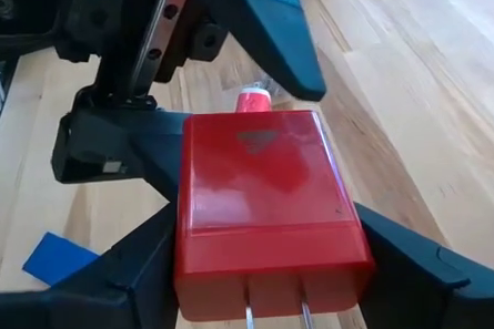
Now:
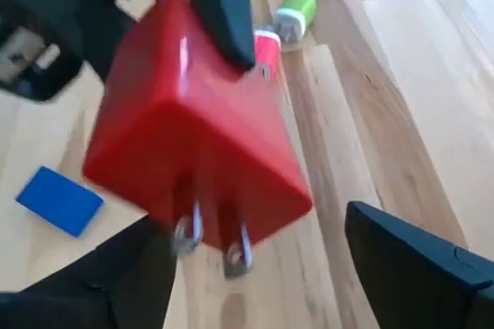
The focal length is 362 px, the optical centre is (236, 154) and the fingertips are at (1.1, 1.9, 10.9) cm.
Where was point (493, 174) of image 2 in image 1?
[482, 208]
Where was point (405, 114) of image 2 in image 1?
[393, 156]
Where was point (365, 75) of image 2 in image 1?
[352, 122]
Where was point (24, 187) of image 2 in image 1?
[30, 255]
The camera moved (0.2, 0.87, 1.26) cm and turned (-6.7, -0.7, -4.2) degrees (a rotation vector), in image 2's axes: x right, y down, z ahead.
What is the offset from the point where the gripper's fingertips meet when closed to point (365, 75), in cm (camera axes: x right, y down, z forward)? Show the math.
In image 1: (352, 122)
Lens distortion: small
With the camera's turn undone = (352, 122) rotated by (6.7, 0.7, 4.2) degrees = (362, 88)
Shift in y = 88 - 75 = 13 px
Pixels from centre = 88 - 154 = -66 px
Depth = (focal length * move down - pixels from centre * move ahead) / shift = (362 * 0.87 - (-66) * 1.26) / 13 = (314.94 - (-83.16)) / 13 = 398.1 / 13 = 30.6 cm
Right of the camera = (x - centre x) * depth / focal length = (365 - 236) * 30.6 / 362 = 10.9 cm
Down from the camera = (y - centre y) * depth / focal length = (75 - 154) * 30.6 / 362 = -6.7 cm
From the fingertips = (right, down, depth) - fingertips = (10.9, -6.7, 30.6) - (1.1, 1.9, 10.9) = (9.8, -8.6, 19.7) cm
Between the fingers? no
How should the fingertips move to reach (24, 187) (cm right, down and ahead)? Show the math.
In image 1: (30, 255)
Lens distortion: small
With the camera's turn undone = (30, 255) rotated by (6.7, 0.7, 4.2) degrees = (35, 196)
Shift in x = 35 - 24 = 11 px
Pixels from centre = 35 - 236 = -201 px
Depth = (focal length * move right - pixels from centre * move ahead) / shift = (362 * 0.2 - (-201) * 1.26) / 11 = (72.4 - (-253.26)) / 11 = 325.66 / 11 = 29.6 cm
Right of the camera ~ -17.5 cm
Down from the camera ~ 2.8 cm
From the fingertips = (right, down, depth) - fingertips = (-17.5, 2.8, 29.6) - (1.1, 1.9, 10.9) = (-18.6, 0.9, 18.7) cm
Between the fingers? no
